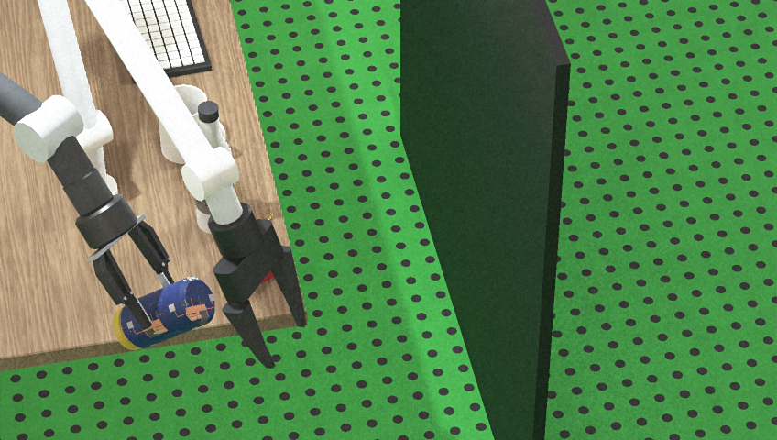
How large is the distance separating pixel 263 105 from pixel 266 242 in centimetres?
156.2

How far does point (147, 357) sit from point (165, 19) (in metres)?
0.677

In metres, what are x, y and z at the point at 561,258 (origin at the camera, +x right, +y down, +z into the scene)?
(0.326, 0.072, 4.352)

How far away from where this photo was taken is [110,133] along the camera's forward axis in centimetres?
344.4

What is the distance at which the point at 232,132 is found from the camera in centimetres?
366.4

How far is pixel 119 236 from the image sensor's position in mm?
2856

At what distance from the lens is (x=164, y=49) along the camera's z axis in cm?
378.1

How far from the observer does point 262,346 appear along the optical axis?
3.144 m

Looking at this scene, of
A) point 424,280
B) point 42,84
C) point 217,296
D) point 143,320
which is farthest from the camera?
point 424,280

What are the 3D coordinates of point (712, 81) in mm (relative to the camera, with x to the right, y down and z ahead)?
(662, -284, 4710)

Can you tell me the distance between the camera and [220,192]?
3036 millimetres

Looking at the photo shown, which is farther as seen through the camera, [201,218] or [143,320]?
[201,218]

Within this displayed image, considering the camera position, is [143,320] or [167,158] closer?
[143,320]

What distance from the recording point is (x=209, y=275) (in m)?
3.440

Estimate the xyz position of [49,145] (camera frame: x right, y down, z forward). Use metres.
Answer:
(-0.416, -0.091, 2.823)

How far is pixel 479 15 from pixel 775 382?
0.972 meters

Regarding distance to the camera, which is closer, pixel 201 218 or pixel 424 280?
pixel 201 218

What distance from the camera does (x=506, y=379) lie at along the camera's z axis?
12.598ft

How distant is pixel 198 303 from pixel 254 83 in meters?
1.881

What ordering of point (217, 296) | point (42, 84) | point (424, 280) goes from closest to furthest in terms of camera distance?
point (217, 296) → point (42, 84) → point (424, 280)

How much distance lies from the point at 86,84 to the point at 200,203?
0.247 m

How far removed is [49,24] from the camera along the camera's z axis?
10.912 feet

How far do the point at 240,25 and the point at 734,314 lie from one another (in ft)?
4.140
